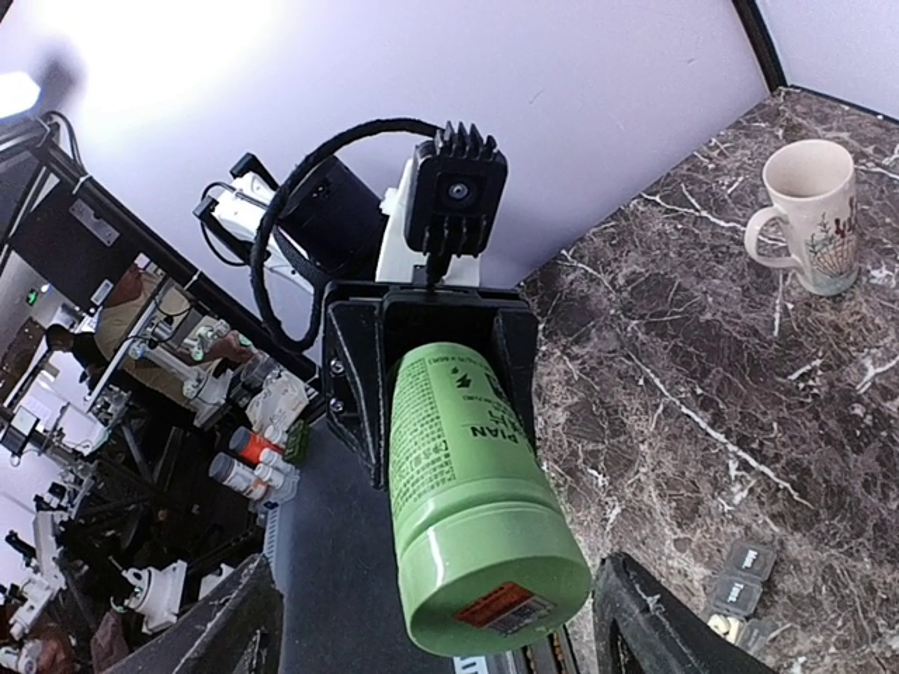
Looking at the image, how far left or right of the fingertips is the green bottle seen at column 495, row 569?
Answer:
Just about 13 millimetres to the right.
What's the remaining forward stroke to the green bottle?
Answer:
5 millimetres more.
